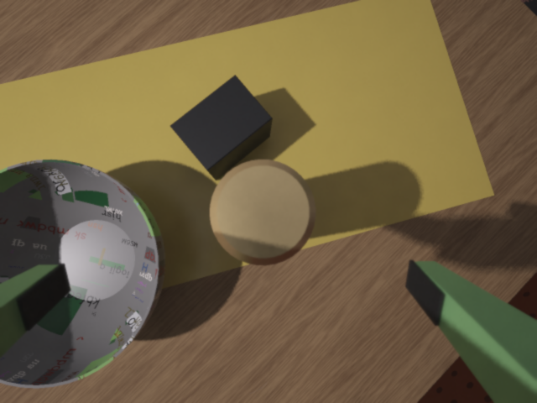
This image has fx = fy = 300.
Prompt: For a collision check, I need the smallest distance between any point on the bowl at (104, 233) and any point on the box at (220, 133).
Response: 2.0 in

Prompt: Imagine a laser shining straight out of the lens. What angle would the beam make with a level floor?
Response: 85 deg

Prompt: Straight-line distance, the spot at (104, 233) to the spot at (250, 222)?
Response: 7.3 in

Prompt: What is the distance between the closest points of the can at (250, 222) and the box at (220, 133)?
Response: 1.0 in

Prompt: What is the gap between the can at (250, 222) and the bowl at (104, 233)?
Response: 1.9 in

